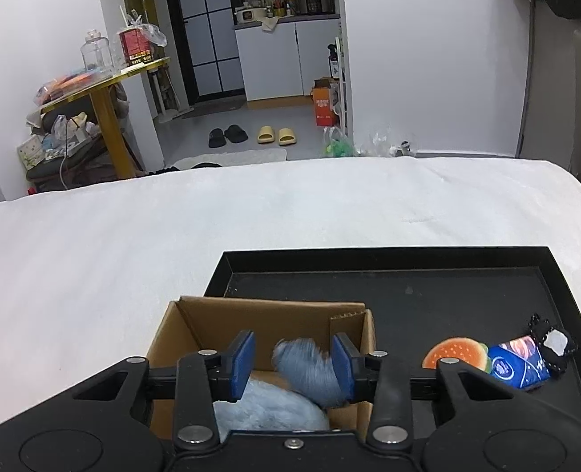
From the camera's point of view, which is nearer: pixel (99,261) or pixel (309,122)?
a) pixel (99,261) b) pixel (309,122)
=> a
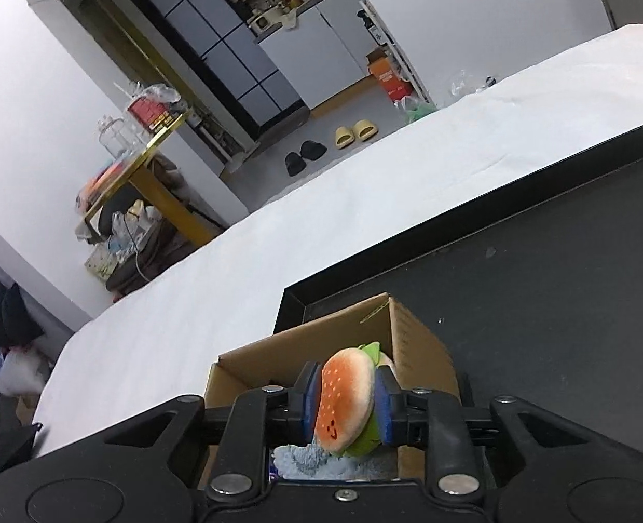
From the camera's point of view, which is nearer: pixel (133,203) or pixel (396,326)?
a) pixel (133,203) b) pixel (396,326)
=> b
